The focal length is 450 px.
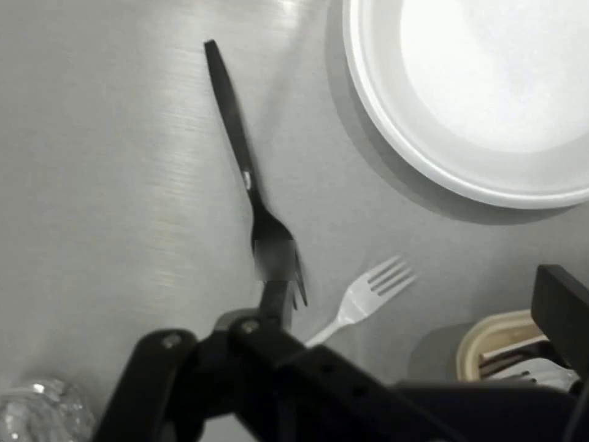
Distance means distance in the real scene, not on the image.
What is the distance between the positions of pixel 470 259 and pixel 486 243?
0.58 inches

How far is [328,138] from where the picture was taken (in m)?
0.291

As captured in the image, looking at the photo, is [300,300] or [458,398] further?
[300,300]

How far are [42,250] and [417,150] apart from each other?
0.249 meters

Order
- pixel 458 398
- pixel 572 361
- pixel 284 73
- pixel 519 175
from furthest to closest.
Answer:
1. pixel 284 73
2. pixel 519 175
3. pixel 572 361
4. pixel 458 398

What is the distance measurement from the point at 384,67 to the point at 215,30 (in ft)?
0.364

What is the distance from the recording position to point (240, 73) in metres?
0.293

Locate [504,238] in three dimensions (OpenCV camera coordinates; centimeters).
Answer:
(13.8, 1.1, 28.7)

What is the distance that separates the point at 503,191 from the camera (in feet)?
0.858

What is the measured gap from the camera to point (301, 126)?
29.1 cm

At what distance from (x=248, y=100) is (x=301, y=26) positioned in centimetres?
5.8

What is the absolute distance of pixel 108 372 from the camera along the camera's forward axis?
12.10 inches

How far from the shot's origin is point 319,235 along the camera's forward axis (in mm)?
294

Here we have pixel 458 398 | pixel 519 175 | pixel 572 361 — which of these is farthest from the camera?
pixel 519 175

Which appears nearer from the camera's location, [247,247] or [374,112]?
[374,112]

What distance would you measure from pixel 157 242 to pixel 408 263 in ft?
0.540

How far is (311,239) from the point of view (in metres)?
0.294

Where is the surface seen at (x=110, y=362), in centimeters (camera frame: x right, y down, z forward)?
(-12.1, 9.4, 30.7)

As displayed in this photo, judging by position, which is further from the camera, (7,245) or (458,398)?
(7,245)

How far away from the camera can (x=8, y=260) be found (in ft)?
1.010

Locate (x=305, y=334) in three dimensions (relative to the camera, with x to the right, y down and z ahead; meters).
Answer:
(0.007, 0.075, 0.297)

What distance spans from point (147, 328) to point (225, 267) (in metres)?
0.065

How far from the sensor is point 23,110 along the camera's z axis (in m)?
0.303
